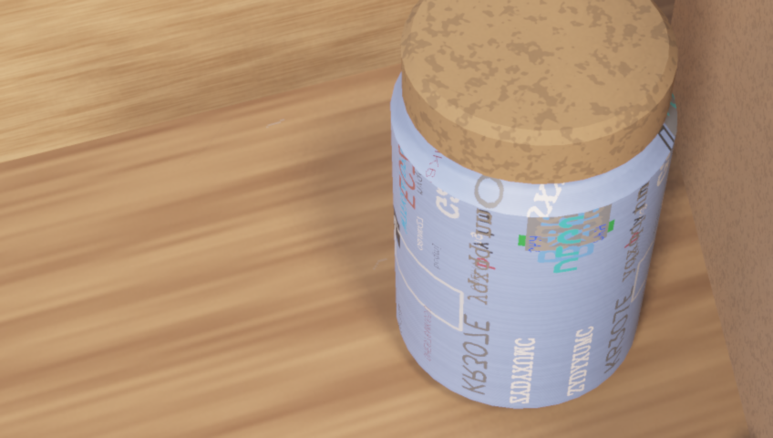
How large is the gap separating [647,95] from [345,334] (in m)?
0.116

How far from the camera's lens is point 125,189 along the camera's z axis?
0.378 meters

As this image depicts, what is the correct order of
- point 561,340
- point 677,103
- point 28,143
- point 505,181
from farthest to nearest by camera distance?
point 28,143 → point 677,103 → point 561,340 → point 505,181

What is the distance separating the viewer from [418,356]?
0.328 metres

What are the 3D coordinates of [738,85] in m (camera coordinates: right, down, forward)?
(0.082, -0.031, 0.316)

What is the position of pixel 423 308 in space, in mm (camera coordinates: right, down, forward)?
(8, 21, 311)

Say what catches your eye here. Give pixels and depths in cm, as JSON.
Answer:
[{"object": "jar", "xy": [528, 189], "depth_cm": 26.8}]

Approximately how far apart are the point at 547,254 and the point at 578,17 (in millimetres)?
48

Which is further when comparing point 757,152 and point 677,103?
point 677,103

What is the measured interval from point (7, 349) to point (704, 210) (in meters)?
0.182

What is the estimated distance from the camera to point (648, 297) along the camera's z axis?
0.349m

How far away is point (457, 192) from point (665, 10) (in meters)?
0.175

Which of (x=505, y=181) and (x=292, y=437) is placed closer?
(x=505, y=181)

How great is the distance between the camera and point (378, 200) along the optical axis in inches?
14.68

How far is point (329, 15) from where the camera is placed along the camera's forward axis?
0.864m

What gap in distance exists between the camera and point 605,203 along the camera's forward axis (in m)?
0.270

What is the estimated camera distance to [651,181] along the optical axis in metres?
0.275

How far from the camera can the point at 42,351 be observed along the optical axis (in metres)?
0.343
